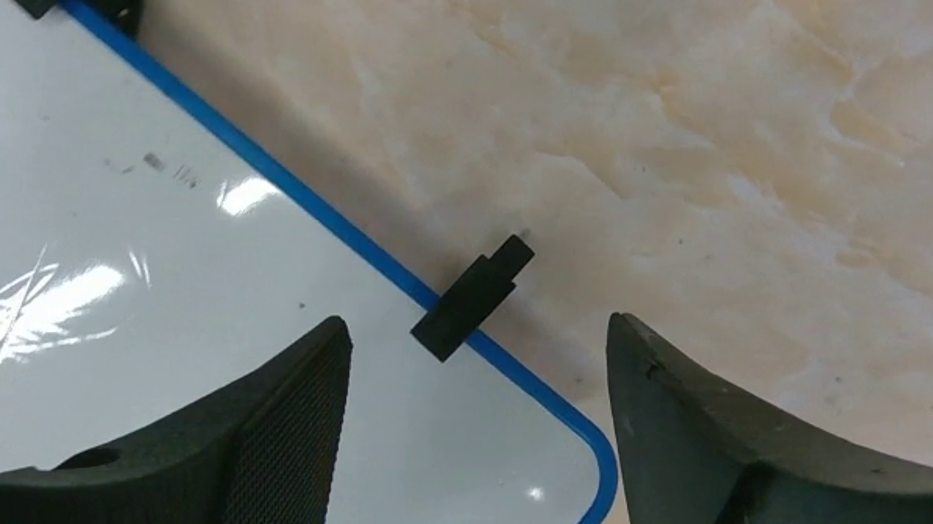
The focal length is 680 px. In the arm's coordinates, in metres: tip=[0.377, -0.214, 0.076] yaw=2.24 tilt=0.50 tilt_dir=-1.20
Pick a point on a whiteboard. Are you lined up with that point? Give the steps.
Whiteboard: at (75, 256)
Spot straight below the gripper: (575, 194)
Gap right in the image ≈ -0.124 m
Gap up in the image ≈ -0.018 m
Image right, in the arm's axes = (cos(yaw), sin(yaw)) = (cos(2.24), sin(2.24)) = (-0.620, 0.784)
Image up, in the arm's axes = (-sin(yaw), cos(yaw)) = (-0.784, -0.620)
Move = gap right × image right + gap up × image up = -0.124 × (-0.620, 0.784) + (-0.018) × (-0.784, -0.620) = (0.091, -0.086) m
Goal = tip + move = (0.377, -0.214) + (0.091, -0.086) = (0.468, -0.300) m
Length of the move = √(0.091² + (-0.086)²) = 0.125 m
Lined up (within 0.02 m)? 0.125 ≥ 0.02, so no
